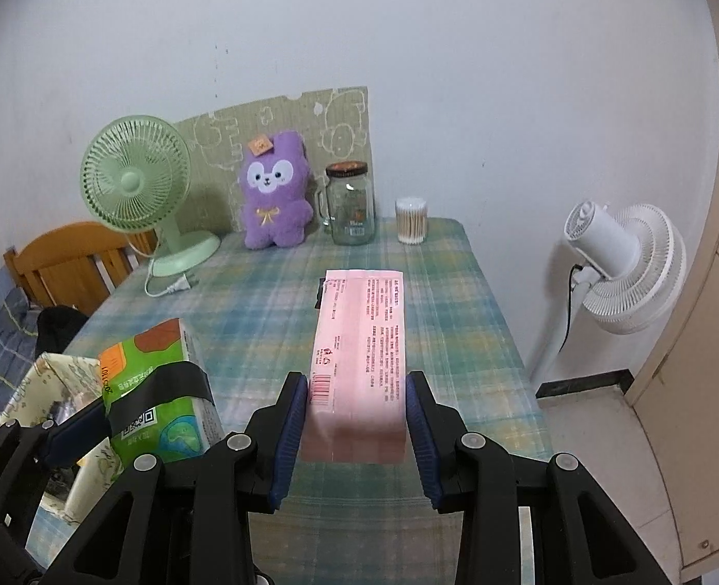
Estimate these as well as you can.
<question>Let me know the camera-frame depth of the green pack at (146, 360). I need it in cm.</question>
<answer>11.5 centimetres</answer>
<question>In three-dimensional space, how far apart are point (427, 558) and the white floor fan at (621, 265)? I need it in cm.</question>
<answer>59.3 centimetres</answer>
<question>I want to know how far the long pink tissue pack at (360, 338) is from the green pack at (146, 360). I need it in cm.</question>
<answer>9.6 centimetres</answer>
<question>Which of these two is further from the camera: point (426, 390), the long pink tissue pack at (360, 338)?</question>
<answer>The long pink tissue pack at (360, 338)</answer>
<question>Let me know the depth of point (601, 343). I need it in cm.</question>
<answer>86.5 centimetres</answer>
